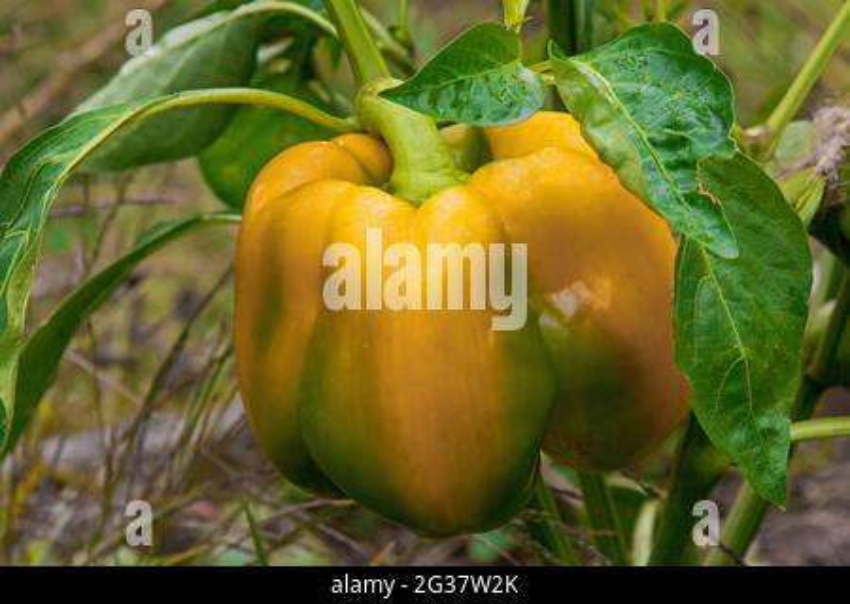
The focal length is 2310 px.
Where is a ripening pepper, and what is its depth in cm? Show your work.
Position in the image: (452, 367)
Edges: (237, 344), (667, 318)
Apparent size = √((667 - 237)² + (344 - 318)²) = 431 px
Actual size ≈ 9.1 cm
Depth = focal length · actual size / apparent size = 2310 · 9.1 / 431 = 48.8 cm
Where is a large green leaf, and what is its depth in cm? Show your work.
Position in the image: (747, 321)
Edges: (743, 155), (762, 495)
Apparent size = √((762 - 743)² + (495 - 155)²) = 341 px
Actual size ≈ 6.8 cm
Depth = focal length · actual size / apparent size = 2310 · 6.8 / 341 = 46.1 cm
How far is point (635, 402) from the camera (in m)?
0.496
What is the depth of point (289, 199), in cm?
49.6
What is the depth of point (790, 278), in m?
0.464
